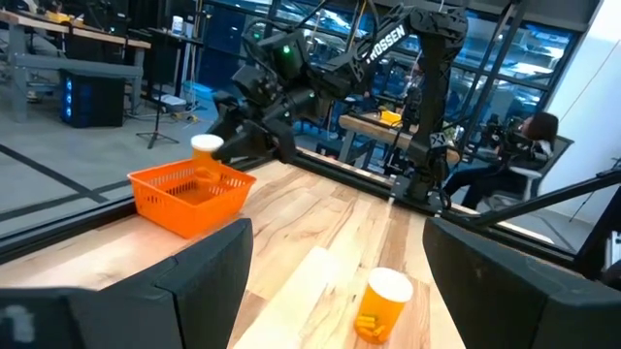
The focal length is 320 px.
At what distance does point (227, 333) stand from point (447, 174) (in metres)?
0.70

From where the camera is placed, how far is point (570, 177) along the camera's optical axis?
3280 mm

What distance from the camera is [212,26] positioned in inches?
155.47

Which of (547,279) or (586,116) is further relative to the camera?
(586,116)

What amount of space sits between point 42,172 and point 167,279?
2.53 metres

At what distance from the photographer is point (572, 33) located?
305.3 cm

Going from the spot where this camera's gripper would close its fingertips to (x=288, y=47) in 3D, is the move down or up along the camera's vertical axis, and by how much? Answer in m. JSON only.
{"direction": "up", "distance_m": 0.219}

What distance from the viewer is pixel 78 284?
290 millimetres

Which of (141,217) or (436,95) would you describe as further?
(436,95)

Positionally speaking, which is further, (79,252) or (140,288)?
(79,252)

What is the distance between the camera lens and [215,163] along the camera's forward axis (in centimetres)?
47.6

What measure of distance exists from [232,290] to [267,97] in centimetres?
40.6

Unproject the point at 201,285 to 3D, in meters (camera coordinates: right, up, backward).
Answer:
(-0.025, -0.024, -0.069)

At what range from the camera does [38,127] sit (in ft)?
8.36

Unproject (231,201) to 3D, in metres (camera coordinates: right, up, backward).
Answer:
(-0.115, -0.033, -0.443)

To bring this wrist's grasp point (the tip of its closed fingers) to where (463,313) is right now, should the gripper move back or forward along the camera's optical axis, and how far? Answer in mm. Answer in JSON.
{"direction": "back", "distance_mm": 27}

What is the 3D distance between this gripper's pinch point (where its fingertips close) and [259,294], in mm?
267

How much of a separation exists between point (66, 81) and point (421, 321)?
3269 mm

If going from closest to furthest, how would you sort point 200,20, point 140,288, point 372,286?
1. point 140,288
2. point 372,286
3. point 200,20

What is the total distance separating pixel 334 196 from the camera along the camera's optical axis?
0.69 m

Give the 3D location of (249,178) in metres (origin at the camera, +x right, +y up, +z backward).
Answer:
(-0.099, -0.002, -0.493)

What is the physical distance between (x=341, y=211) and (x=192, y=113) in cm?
381.1

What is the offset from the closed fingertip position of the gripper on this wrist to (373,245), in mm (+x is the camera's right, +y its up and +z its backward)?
(90, -94, -411)

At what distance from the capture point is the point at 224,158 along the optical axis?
458 mm

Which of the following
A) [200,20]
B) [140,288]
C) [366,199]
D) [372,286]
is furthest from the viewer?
[200,20]

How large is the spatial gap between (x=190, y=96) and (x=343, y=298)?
3.90 metres

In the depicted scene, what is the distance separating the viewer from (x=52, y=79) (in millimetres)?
3048
